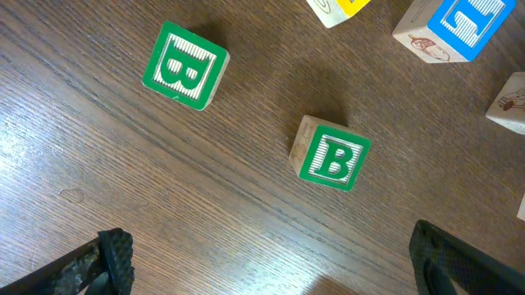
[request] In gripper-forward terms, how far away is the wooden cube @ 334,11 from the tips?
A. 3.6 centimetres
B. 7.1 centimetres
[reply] B. 7.1 centimetres
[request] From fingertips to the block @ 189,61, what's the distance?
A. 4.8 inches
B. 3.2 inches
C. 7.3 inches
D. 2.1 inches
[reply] B. 3.2 inches
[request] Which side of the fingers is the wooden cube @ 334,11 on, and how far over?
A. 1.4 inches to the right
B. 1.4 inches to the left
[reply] A. 1.4 inches to the right
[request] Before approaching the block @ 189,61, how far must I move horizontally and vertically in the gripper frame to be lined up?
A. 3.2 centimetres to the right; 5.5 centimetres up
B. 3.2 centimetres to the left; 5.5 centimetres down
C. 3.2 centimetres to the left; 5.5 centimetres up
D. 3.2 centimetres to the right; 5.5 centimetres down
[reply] C. 3.2 centimetres to the left; 5.5 centimetres up
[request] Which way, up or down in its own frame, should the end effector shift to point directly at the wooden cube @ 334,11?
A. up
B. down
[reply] A. up
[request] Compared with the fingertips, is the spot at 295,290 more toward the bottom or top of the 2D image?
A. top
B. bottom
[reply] B. bottom
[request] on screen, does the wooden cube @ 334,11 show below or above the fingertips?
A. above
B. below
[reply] A. above
